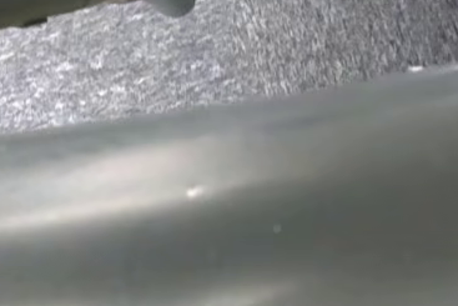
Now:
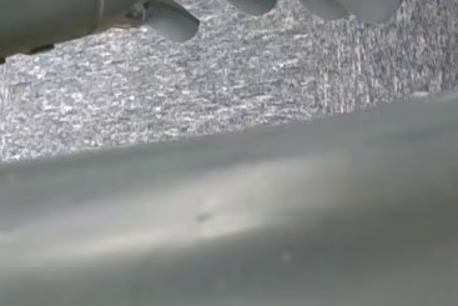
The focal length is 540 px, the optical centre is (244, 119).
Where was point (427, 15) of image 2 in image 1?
[339, 41]
